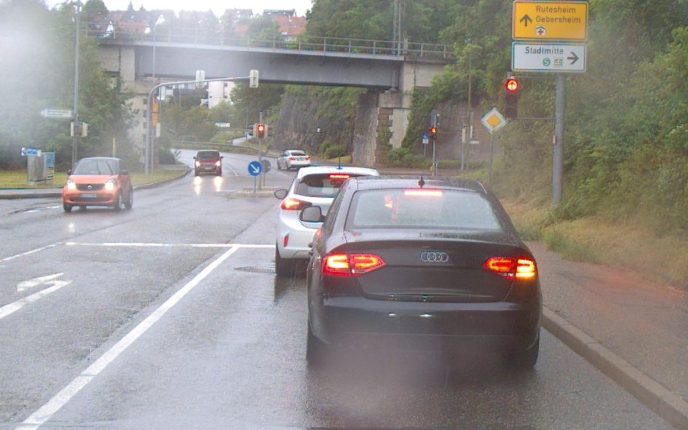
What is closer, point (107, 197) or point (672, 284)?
point (672, 284)

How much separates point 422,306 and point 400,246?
1.38ft

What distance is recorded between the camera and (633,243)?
17.3 metres

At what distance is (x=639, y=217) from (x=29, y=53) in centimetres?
5292

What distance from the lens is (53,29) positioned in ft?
232

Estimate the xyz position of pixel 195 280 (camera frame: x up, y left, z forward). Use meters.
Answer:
(-0.78, 1.87, 13.69)

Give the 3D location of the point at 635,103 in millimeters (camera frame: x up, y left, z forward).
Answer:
(2099, -5743, 21041)

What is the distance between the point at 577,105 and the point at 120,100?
1869 inches

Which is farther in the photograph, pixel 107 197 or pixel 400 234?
pixel 107 197

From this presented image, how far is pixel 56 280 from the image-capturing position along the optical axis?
13925 mm

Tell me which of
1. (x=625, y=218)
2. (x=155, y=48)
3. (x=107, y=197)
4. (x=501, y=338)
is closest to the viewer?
(x=501, y=338)

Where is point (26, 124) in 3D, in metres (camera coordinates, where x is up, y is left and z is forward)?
(5.06, 18.59, 63.32)

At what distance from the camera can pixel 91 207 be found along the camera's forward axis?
1283 inches

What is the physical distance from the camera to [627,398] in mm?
7135

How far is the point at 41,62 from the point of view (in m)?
66.0

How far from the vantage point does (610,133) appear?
2256cm

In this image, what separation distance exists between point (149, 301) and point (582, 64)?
1389 cm

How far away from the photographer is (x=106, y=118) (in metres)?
66.0

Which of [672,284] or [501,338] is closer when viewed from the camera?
[501,338]

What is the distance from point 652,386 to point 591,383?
443 millimetres

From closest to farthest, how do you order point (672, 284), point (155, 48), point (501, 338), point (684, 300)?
point (501, 338) → point (684, 300) → point (672, 284) → point (155, 48)

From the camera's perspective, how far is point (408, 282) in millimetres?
7464

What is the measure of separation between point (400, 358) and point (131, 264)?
920cm
